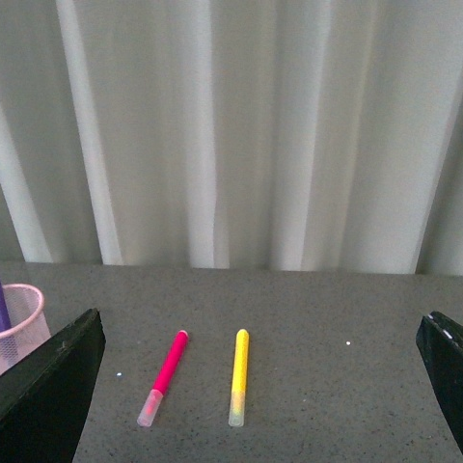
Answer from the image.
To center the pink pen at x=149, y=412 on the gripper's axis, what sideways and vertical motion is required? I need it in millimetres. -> It's 86 mm left and 291 mm down.
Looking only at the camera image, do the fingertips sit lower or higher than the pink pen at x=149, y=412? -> The fingertips are higher in the camera image.
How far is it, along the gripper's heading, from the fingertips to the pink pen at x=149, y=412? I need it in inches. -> The pink pen at x=149, y=412: 7.0 in.
